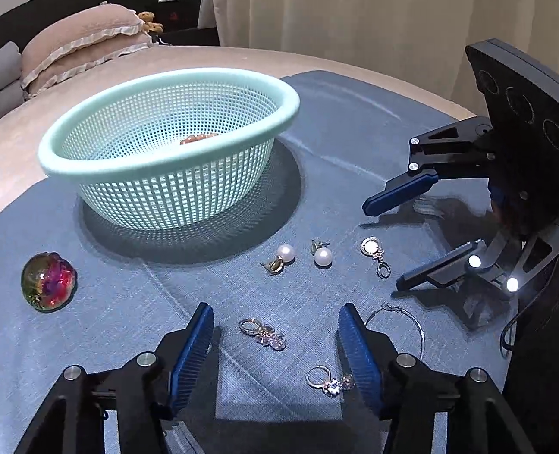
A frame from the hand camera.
[request] The crystal earring at pixel (263, 333) vs point (431, 132), which is nearer the lens? Tell me briefly.
[reply] Should be the crystal earring at pixel (263, 333).
[request] Which is closer to the camera if you compare point (180, 419) and the pearl earrings at pixel (322, 257)? Answer in a sentence.
[reply] That's point (180, 419).
[request] Based on this photo, what's the distance between the crystal earring at pixel (263, 333) and the pearl earrings at pixel (322, 257)? Answer in cm. Answer in a sentence.
[reply] I'd say 6.1 cm.
[request] What's the distance from my viewpoint to point (449, 71)? Answer in cm. Answer in a sentence.
[reply] I'd say 76.5 cm.
[request] How far is point (276, 24) from where the picture was taken? Answer in cm. Answer in a sentence.
[reply] The camera is 114.7 cm from point (276, 24).
[request] How far away does point (266, 114) sit from the point where this was shot? Answer in cm. Answer in a sentence.
[reply] The depth is 22.3 cm.
[request] Tell me the distance between point (180, 419) and point (266, 114). Answer in cm. Tell me briefly.
[reply] Somewhere around 23.3 cm.
